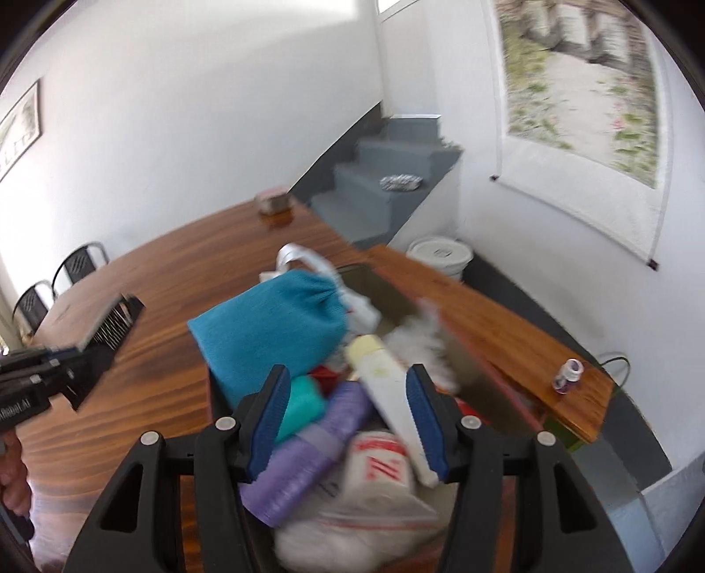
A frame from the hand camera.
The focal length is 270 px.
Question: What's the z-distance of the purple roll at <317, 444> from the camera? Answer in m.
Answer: 0.142

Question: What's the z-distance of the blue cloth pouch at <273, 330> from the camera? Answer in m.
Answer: 0.186

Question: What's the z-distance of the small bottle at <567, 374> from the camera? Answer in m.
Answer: 0.449

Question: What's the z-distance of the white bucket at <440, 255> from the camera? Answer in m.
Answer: 1.300

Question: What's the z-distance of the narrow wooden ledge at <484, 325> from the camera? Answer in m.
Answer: 0.726

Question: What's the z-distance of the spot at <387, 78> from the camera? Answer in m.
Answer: 1.474

